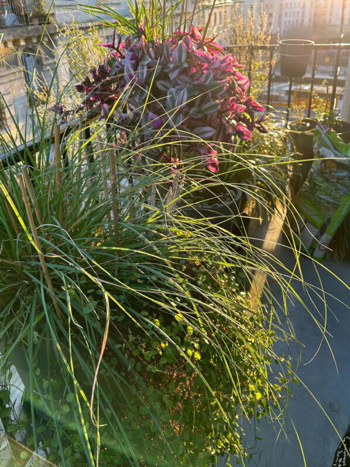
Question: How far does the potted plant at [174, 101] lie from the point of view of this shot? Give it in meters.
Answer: 1.972 meters

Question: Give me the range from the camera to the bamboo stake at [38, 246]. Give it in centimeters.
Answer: 144.1 centimeters

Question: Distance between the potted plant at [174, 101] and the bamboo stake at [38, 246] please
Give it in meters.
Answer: 0.746 meters

